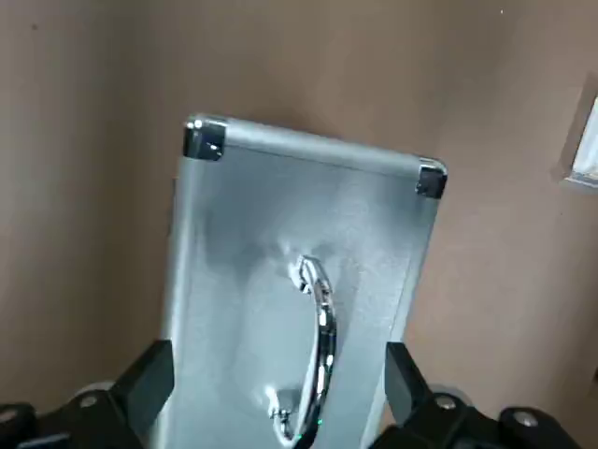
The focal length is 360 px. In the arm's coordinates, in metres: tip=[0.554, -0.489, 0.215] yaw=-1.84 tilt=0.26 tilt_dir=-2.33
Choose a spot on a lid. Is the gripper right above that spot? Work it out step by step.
Lid: at (299, 271)
Spot straight below the gripper: (265, 295)
Error right in the picture ≈ 0.019 m
Error up in the picture ≈ 0.015 m
Picture right, in the arm's axes = (cos(yaw), sin(yaw)) = (cos(-1.84), sin(-1.84)) = (-0.266, -0.964)
Picture up, in the arm's axes = (-sin(yaw), cos(yaw)) = (0.964, -0.266)
Move = error right * picture right + error up * picture up = 0.019 * (-0.266, -0.964) + 0.015 * (0.964, -0.266) = (0.009, -0.022) m
New position = tip + move = (0.554, -0.489) + (0.009, -0.022) = (0.563, -0.511) m
Length of the move = sqrt(0.009^2 + (-0.022)^2) = 0.024 m
Lined up (within 0.02 m)? 0.024 >= 0.02, so no
